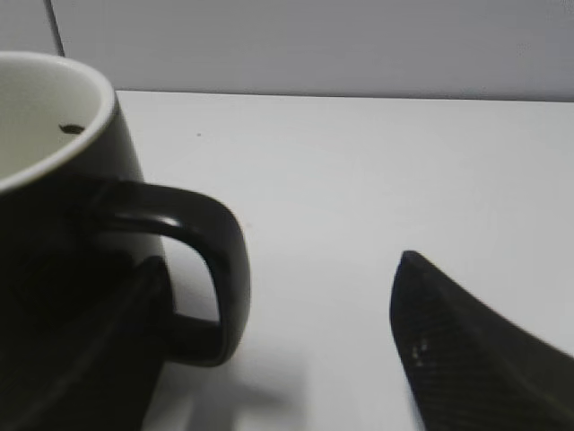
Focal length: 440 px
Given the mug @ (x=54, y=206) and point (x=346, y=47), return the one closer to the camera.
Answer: The mug @ (x=54, y=206).
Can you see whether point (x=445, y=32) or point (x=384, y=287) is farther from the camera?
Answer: Point (x=445, y=32).
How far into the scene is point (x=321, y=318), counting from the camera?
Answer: 15.8 cm.
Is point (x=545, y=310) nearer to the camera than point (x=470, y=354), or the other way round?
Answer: Point (x=470, y=354).
